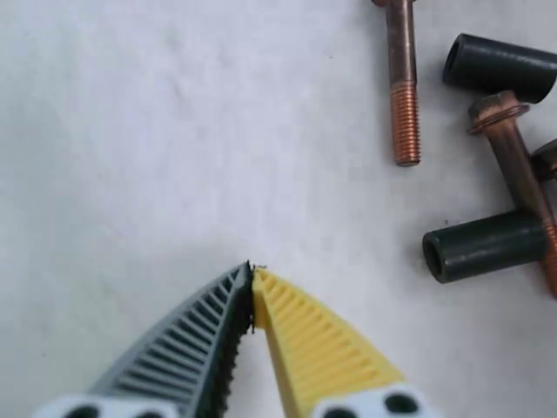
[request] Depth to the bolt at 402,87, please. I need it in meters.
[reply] 0.144 m from the camera.
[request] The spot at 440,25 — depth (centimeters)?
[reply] 15.3 cm or so.
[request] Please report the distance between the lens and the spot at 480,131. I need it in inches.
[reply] Depth: 5.6 in.
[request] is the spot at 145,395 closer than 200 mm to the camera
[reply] Yep.
